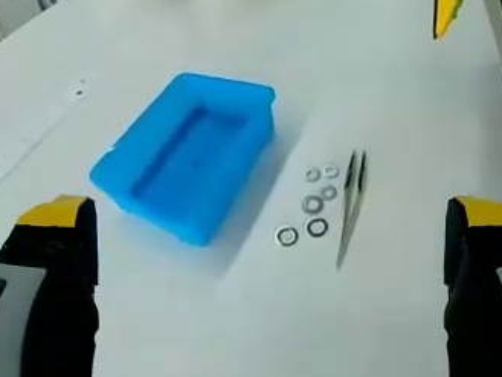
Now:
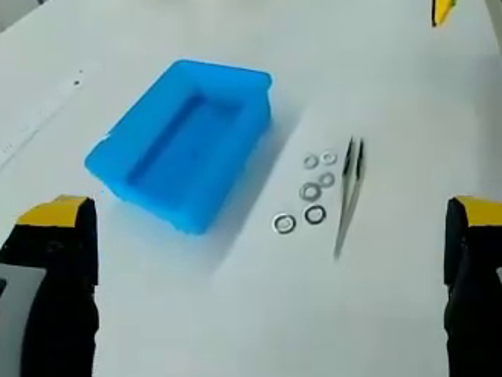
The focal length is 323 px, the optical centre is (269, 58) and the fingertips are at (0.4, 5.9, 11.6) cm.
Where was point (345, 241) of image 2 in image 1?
[347, 252]
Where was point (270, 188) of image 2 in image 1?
[273, 201]
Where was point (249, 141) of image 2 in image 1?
[252, 154]
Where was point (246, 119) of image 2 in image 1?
[249, 133]
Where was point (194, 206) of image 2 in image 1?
[198, 218]
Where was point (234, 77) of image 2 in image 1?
[237, 90]
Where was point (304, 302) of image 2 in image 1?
[306, 312]
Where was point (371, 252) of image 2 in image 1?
[372, 262]
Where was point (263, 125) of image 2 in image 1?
[265, 139]
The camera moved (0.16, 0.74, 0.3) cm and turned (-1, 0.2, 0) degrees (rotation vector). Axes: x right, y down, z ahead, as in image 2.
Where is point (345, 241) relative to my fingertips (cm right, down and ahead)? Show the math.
In image 1: (347, 252)
Lens distortion: too large to triangulate
Depth by eye: about 21.5 cm
Right of the camera: about 5.9 cm
Down from the camera: about 14.1 cm
From the fingertips = (right, down, depth) - fingertips = (5.9, 14.1, 21.5) - (0.4, 5.9, 11.6) = (5.5, 8.2, 9.9) cm
Would the fingertips close on that exact spot? no
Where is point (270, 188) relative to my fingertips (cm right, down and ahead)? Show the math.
In image 1: (273, 201)
Lens distortion: too large to triangulate
Depth by eye: about 26.8 cm
Right of the camera: about 0.2 cm
Down from the camera: about 11.4 cm
From the fingertips = (right, down, depth) - fingertips = (0.2, 11.4, 26.8) - (0.4, 5.9, 11.6) = (-0.2, 5.5, 15.2) cm
Would the fingertips close on that exact spot? no
